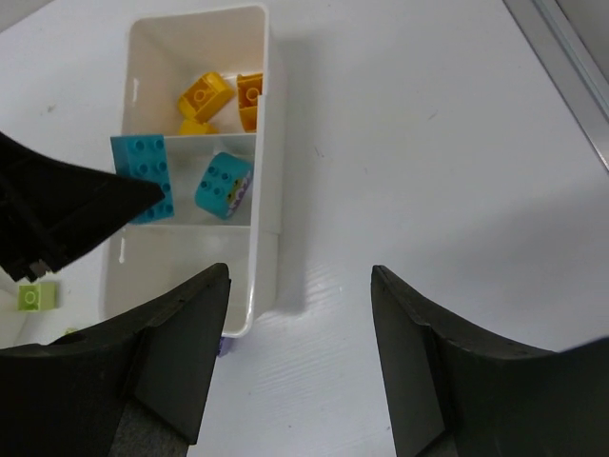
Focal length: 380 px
Copying the photo's arrangement of the cyan lego seen at column 226, row 178 and the small lime cube seen at column 36, row 297 onto a shelf, which side would the small lime cube seen at column 36, row 297 occupy, right or left?
=> Left.
In a mirrored, selfie-style preview of this shot, which way from the small lime cube seen at column 36, row 297 is the cyan lego seen at column 226, row 178: right or left?
=> Left.
Ranking the objects by how close they appear to the image's bottom edge, closest first, does the small lime cube seen at column 36, row 297 rank above the cyan lego seen at column 226, row 178?
=> Yes.
